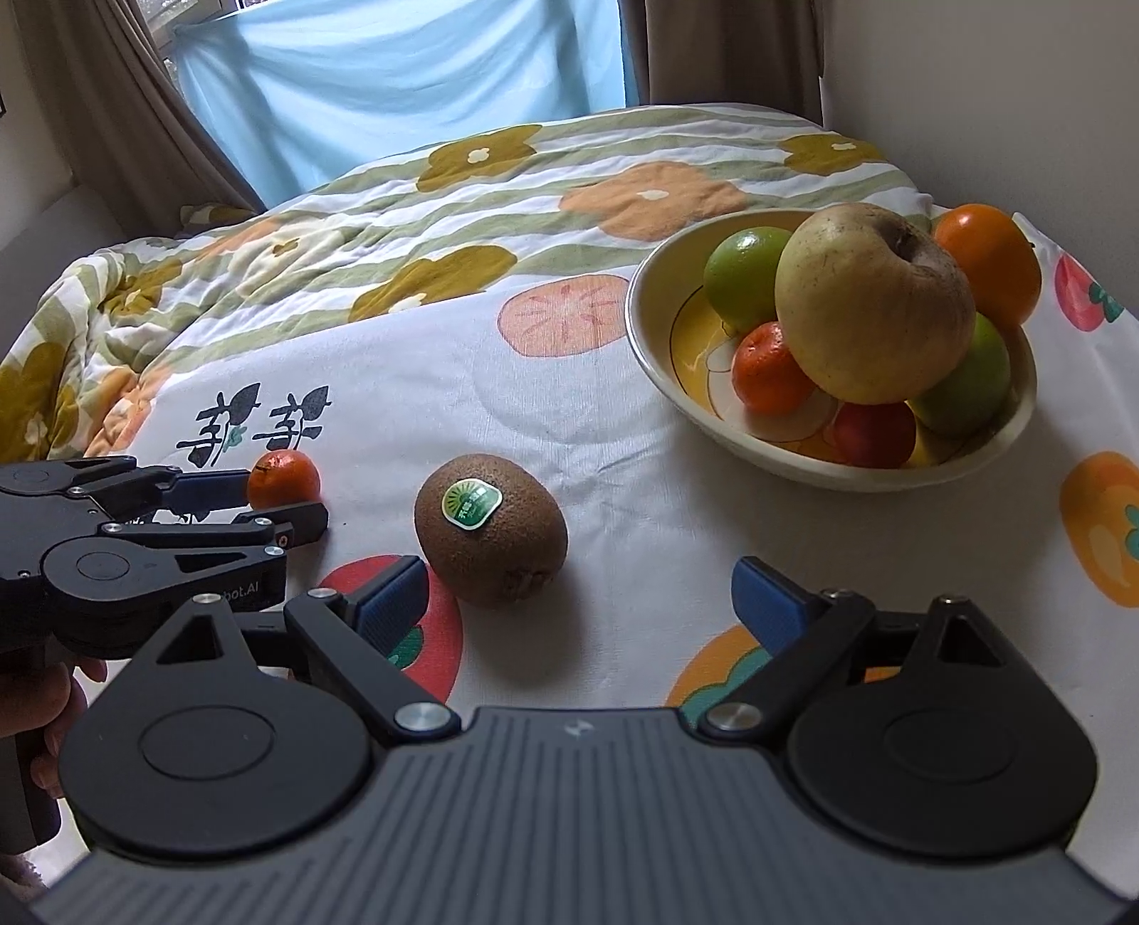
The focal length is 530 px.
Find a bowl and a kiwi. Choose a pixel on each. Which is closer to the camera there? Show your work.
Bowl: pixel (682, 345), depth ≈ 25.3 cm
Kiwi: pixel (504, 553), depth ≈ 16.6 cm
Depths: 16.6 < 25.3
Closer to the camera: kiwi
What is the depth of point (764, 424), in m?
0.21
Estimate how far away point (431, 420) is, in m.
0.26
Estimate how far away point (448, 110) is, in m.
1.29
